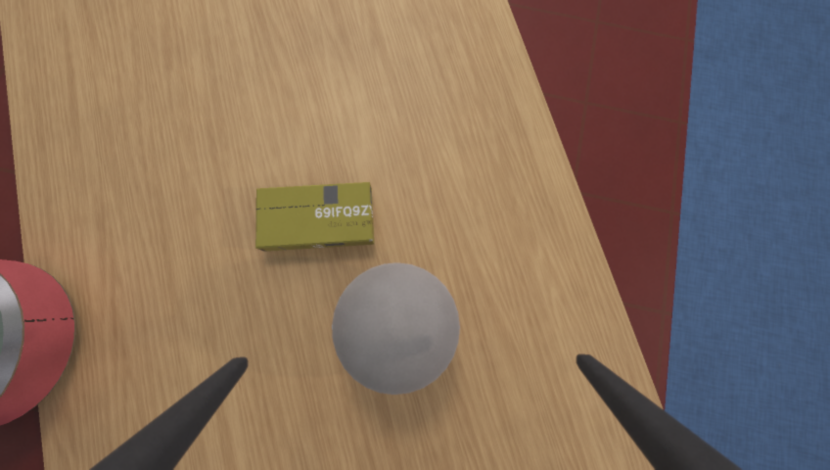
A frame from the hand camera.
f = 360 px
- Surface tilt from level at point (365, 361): 36°
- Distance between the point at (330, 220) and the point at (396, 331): 80 mm
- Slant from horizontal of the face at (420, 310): 25°
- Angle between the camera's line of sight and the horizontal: 80°
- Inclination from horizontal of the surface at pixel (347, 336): 41°
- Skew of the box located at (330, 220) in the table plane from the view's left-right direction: 4°
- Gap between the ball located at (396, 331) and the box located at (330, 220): 19 mm
